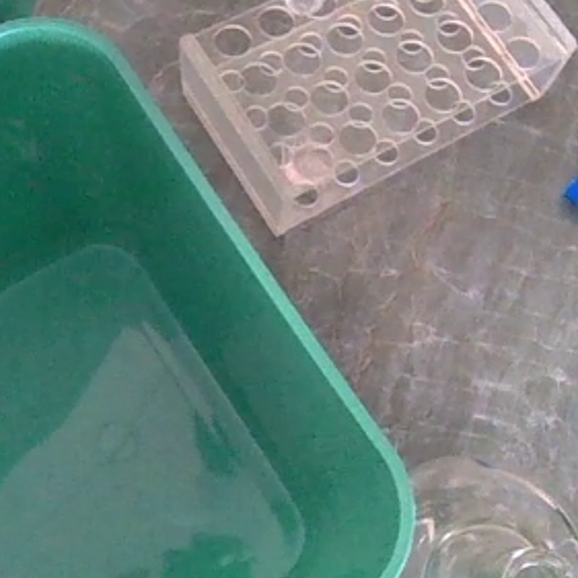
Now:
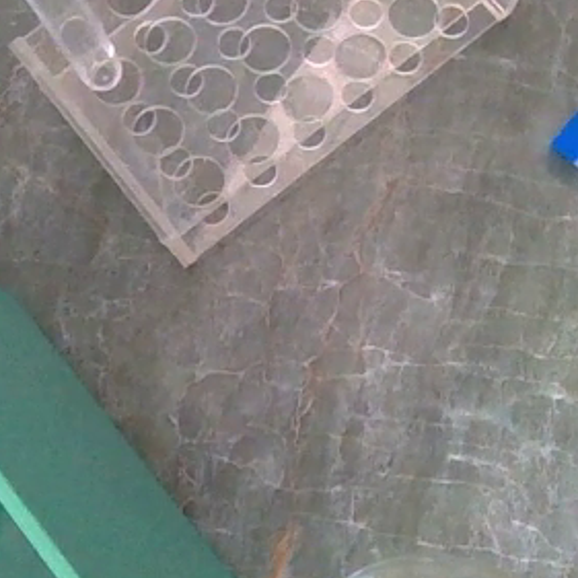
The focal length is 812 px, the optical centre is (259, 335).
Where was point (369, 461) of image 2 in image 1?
[411, 412]
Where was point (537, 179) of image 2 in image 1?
[553, 217]
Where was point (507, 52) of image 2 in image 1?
[534, 124]
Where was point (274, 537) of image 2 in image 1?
hidden
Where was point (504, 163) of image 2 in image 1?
[529, 202]
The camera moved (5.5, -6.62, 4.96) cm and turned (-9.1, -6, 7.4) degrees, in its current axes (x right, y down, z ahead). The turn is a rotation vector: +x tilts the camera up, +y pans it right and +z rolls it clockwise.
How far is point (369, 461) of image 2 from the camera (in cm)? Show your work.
Match in image 1: (411, 412)
Lens distortion: small
Corrected for the turn = (411, 412) rotated by (9.1, 6, -7.4) degrees = (501, 257)
Shift in y = 257 - 461 = -204 px
Pixels from centre = 257 - 335 = -78 px
Depth = (focal length * move down - pixels from centre * move ahead) / shift = (812 * (-6.62) - (-78) * 4.96) / (-204) = (-5375.44 - (-386.88)) / (-204) = -4988.56 / (-204) = 24.5 cm
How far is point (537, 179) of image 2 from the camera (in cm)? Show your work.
Match in image 1: (553, 217)
Lens distortion: small
Corrected for the turn = (553, 217) rotated by (9.1, 6, -7.4) degrees = (640, 26)
Shift in y = 26 - 179 = -153 px
Pixels from centre = 26 - 335 = -309 px
Depth = (focal length * move down - pixels from centre * move ahead) / shift = (812 * (-6.62) - (-309) * 4.96) / (-153) = (-5375.44 - (-1532.64)) / (-153) = -3842.8 / (-153) = 25.1 cm
